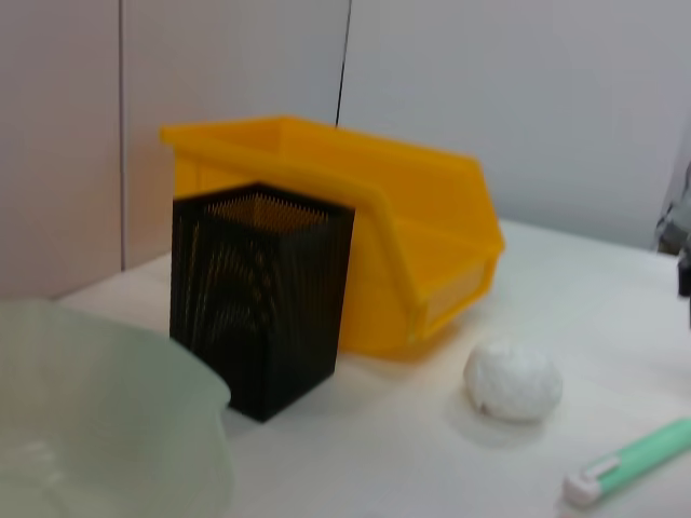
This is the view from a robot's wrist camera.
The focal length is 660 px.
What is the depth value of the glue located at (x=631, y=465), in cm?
I'd say 33.4 cm.

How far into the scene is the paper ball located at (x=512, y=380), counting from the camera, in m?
It's about 0.362 m away.

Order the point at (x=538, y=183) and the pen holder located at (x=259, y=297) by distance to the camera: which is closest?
It's the pen holder located at (x=259, y=297).

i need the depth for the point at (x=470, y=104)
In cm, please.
About 77.7 cm.

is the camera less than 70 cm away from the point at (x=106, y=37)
Yes

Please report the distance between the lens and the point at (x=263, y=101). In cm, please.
Estimated at 64.5 cm.

